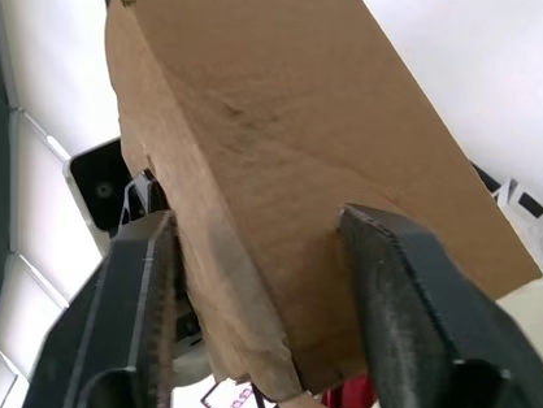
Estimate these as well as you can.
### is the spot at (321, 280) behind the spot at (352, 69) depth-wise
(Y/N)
N.

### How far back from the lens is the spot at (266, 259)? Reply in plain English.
The distance between the lens and the spot at (266, 259) is 10.3 cm.

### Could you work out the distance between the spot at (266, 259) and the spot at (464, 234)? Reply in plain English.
The direct distance between the spot at (266, 259) and the spot at (464, 234) works out to 4.5 cm.

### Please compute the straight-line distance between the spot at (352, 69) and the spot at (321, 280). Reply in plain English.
Going straight from the spot at (352, 69) to the spot at (321, 280) covers 5.9 cm.

